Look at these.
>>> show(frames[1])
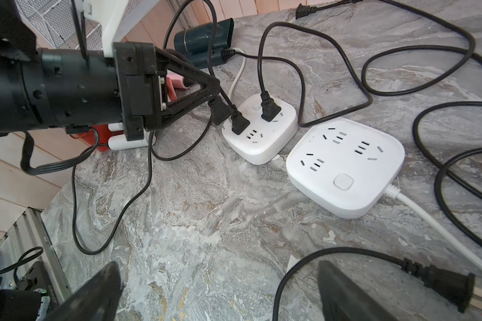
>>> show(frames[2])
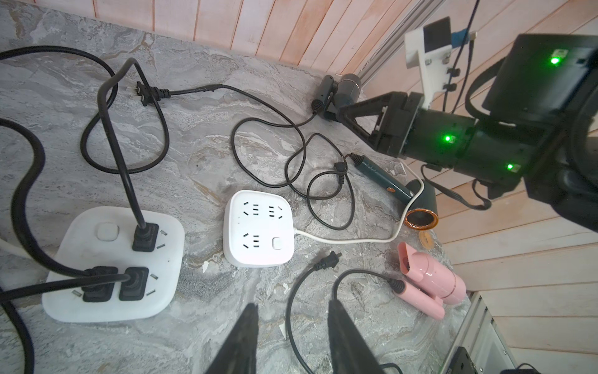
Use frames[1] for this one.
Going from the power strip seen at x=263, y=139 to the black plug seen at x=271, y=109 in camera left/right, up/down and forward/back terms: 12 millimeters right, 40 millimeters up and 2 millimeters forward.
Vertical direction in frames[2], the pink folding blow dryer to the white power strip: up.
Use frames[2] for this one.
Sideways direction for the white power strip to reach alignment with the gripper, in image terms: right.
